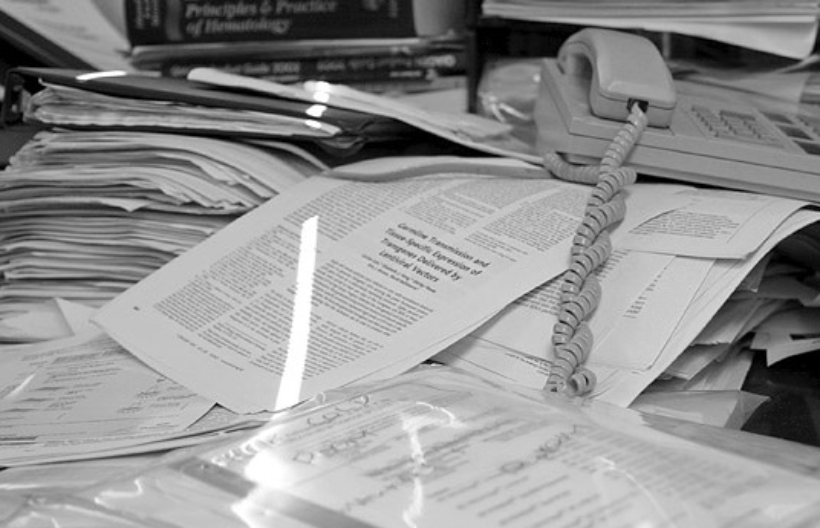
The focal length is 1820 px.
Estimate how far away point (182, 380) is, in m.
1.104
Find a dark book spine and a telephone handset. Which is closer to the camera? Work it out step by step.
Dark book spine: at (332, 66), depth ≈ 161.5 cm
Telephone handset: at (620, 74), depth ≈ 130.8 cm
Compare the depths: 130.8 < 161.5
Closer to the camera: telephone handset
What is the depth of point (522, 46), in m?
1.686
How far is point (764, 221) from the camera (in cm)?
115.9
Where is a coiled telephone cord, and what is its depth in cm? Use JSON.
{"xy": [589, 254], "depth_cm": 113.5}
